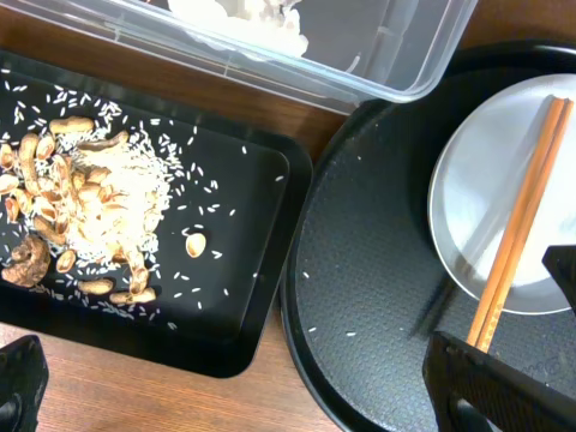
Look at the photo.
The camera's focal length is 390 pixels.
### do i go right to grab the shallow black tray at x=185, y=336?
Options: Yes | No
No

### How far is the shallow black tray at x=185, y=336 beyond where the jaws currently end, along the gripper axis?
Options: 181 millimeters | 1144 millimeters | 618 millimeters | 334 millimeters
181 millimeters

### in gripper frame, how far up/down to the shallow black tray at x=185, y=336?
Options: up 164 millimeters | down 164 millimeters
down 164 millimeters

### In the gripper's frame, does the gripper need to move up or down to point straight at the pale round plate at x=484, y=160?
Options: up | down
down

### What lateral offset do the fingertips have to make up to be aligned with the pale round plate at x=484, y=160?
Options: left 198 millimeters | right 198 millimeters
right 198 millimeters

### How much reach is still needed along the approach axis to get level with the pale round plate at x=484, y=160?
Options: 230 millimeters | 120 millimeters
230 millimeters

